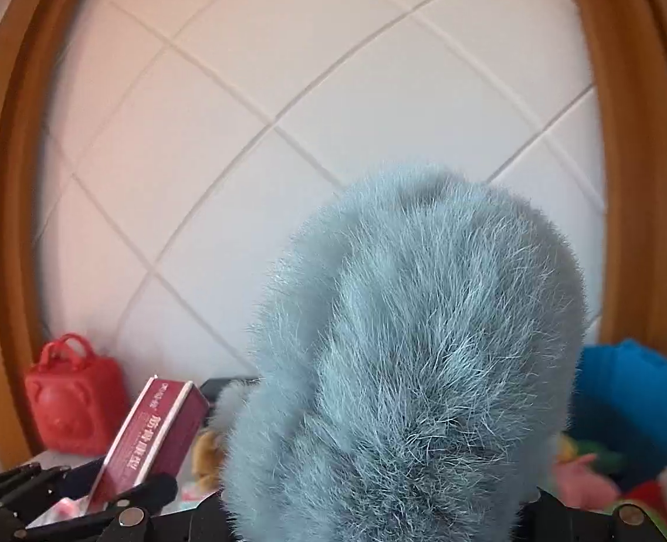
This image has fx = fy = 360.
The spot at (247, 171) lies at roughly 68.2 cm from the camera.
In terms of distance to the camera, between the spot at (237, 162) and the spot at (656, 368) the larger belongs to the spot at (237, 162).
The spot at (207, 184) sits 68.8 cm from the camera.
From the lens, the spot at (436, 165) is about 66.1 cm away.
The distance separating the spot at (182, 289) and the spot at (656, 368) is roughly 86.3 cm.
